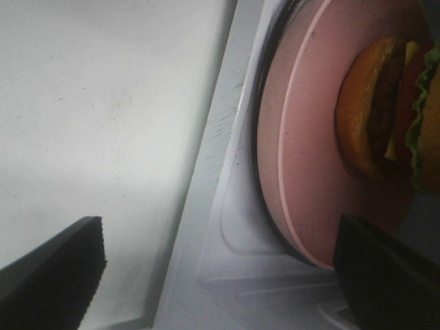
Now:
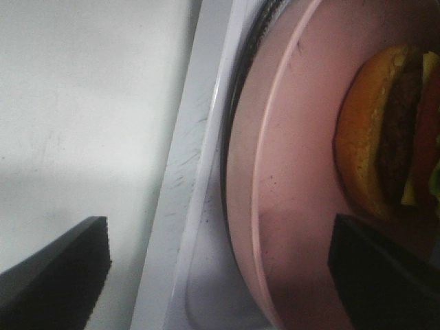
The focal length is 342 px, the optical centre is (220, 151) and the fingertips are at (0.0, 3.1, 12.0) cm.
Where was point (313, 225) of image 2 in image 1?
[318, 175]
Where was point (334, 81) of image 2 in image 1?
[339, 60]
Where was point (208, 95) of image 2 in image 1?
[243, 67]
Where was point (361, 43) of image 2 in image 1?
[360, 33]
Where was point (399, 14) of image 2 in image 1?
[391, 12]
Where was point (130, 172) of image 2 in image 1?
[178, 126]
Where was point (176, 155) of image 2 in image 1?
[215, 114]
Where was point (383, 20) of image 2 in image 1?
[378, 16]
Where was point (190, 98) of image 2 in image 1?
[227, 70]
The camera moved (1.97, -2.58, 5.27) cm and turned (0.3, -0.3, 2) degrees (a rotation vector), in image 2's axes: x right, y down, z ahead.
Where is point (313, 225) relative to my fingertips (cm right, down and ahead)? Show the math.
In image 1: (318, 175)
Lens distortion: small
Corrected for the turn = (318, 175) rotated by (-0.3, 0.3, -2) degrees = (321, 173)
Parallax in y = 173 - 225 = -52 px
Pixels from centre = 173 - 151 = 22 px
Depth = (focal length * move down - pixels from centre * move ahead) / parallax = (342 * (-2.58) - 22 * 5.27) / (-52) = (-882.36 - 115.94) / (-52) = -998.3 / (-52) = 19.2 cm
Right of the camera = (x - centre x) * depth / focal length = (313 - 220) * 19.2 / 342 = 5.2 cm
Down from the camera = (y - centre y) * depth / focal length = (225 - 151) * 19.2 / 342 = 4.2 cm
From the fingertips = (right, down, depth) - fingertips = (5.2, 4.2, 19.2) - (0.0, 3.1, 12.0) = (5.2, 1.1, 7.2) cm
Between the fingers? no
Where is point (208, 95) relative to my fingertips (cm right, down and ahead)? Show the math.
In image 1: (243, 67)
Lens distortion: small
Corrected for the turn = (243, 67) rotated by (-0.3, 0.3, -2) degrees = (242, 68)
Parallax in x = 242 - 208 = 34 px
Pixels from centre = 242 - 220 = 22 px
Depth = (focal length * move right - pixels from centre * move ahead) / parallax = (342 * 1.97 - 22 * 5.27) / 34 = (673.74 - 115.94) / 34 = 557.8 / 34 = 16.4 cm
Right of the camera = (x - centre x) * depth / focal length = (208 - 220) * 16.4 / 342 = -0.6 cm
Down from the camera = (y - centre y) * depth / focal length = (95 - 151) * 16.4 / 342 = -2.7 cm
From the fingertips = (right, down, depth) - fingertips = (-0.6, -2.7, 16.4) - (0.0, 3.1, 12.0) = (-0.6, -5.8, 4.4) cm
Between the fingers? no
